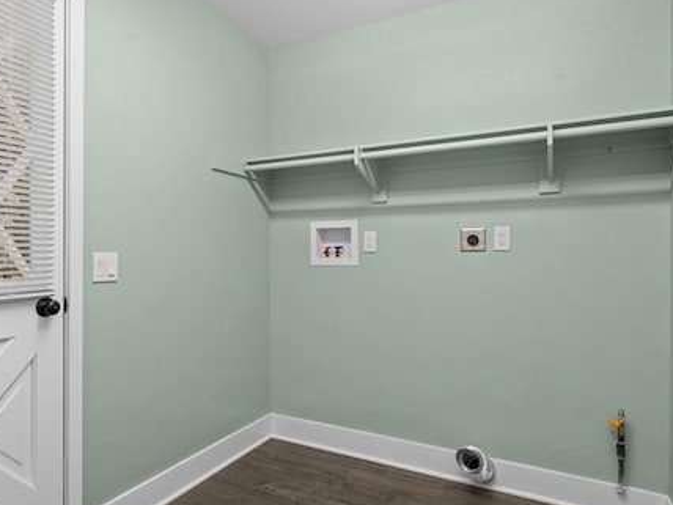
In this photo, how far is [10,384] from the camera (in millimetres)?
1392

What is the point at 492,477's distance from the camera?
7.56ft

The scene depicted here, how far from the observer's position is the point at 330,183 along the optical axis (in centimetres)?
266

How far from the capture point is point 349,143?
8.65 feet

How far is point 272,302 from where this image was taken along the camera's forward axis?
9.31ft

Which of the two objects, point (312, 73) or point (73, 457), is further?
point (312, 73)

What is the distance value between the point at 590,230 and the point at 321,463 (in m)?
1.78

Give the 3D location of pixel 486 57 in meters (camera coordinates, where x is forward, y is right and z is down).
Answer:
(2.36, 0.73, -0.98)

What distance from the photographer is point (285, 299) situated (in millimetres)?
2799

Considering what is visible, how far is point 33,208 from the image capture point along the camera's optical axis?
4.77ft

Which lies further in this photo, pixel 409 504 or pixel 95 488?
pixel 409 504

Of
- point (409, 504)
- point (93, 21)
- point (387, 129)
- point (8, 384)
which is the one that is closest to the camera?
point (8, 384)

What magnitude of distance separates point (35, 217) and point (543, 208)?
2179 millimetres

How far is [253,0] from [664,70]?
1.90 metres

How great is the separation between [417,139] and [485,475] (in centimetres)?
167

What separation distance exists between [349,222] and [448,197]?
55 centimetres

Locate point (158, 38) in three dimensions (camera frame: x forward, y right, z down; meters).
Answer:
(1.99, -0.84, -1.00)

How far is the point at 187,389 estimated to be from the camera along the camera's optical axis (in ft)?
7.10

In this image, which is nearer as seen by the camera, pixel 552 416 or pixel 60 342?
pixel 60 342

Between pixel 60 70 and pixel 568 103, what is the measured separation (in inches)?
86.2

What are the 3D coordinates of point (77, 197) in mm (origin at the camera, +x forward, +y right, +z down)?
(1584, -986, -210)

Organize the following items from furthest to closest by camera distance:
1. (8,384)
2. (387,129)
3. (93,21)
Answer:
(387,129), (93,21), (8,384)

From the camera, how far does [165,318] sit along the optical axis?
2.02 metres
